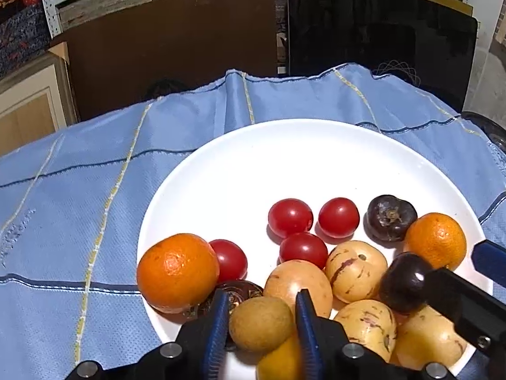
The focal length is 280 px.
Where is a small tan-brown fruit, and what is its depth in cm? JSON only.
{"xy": [260, 323], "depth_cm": 11.3}
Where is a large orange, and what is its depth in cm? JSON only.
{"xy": [177, 272], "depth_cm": 13.2}
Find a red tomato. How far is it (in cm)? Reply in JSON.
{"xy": [231, 259], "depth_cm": 17.0}
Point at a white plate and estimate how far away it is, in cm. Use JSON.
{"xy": [265, 158], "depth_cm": 25.2}
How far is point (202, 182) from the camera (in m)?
0.23
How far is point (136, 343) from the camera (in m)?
0.16
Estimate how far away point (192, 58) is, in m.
0.90
